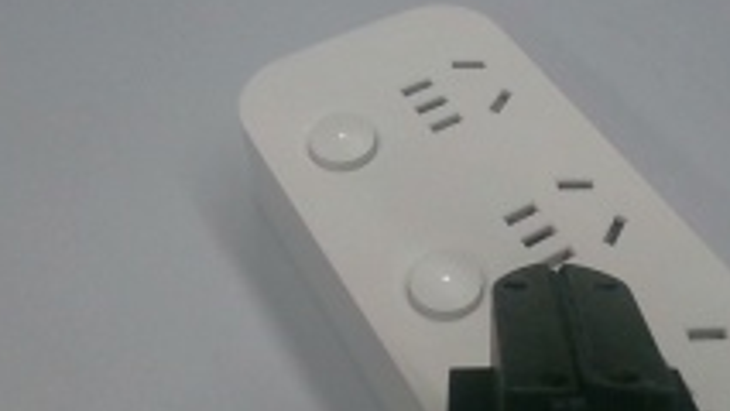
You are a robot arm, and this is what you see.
Depth ordering question: the spot at pixel (131, 172) in front of the spot at pixel (344, 371) relative to the camera? nope
How far is the power strip at (433, 179) from the spot at pixel (176, 49)? A rough figure will do. About 11cm.
